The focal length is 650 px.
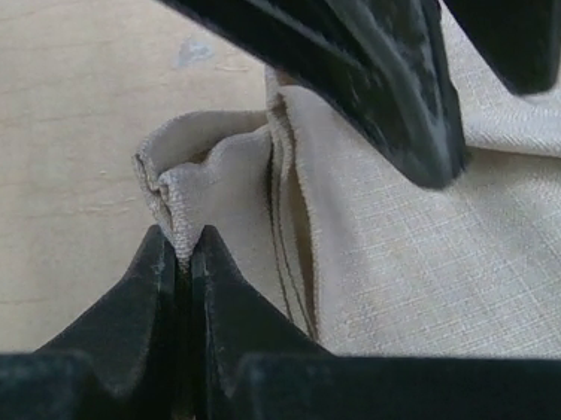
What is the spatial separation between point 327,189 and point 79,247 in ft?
0.275

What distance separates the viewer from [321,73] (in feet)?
0.397

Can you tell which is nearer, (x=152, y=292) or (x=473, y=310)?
(x=152, y=292)

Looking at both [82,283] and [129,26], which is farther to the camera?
[129,26]

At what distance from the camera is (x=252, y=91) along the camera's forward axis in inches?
9.09

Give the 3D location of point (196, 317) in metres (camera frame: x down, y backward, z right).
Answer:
(0.015, -0.094, -0.012)

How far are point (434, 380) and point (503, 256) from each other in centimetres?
15.4

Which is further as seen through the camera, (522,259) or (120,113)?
(120,113)

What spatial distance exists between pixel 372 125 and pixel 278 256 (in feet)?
0.239

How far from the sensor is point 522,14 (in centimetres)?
11.8

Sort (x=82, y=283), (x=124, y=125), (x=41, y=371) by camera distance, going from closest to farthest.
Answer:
(x=41, y=371) < (x=82, y=283) < (x=124, y=125)

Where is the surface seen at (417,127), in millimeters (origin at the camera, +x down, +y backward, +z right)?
(-14, -110, 22)

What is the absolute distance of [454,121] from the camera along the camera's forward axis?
4.47 inches

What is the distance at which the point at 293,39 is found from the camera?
11.9cm

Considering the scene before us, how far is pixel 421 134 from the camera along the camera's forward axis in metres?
0.112

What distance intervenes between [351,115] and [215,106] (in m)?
0.115

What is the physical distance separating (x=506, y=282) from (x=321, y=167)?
0.058 metres

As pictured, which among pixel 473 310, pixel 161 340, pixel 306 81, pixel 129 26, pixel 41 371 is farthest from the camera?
pixel 129 26

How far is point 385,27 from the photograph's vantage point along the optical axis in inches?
3.52

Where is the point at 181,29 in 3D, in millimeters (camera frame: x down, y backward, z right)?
(-73, -255, -40)

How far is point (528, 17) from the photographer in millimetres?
117

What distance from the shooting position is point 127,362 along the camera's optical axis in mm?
72

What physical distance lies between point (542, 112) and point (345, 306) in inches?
3.14
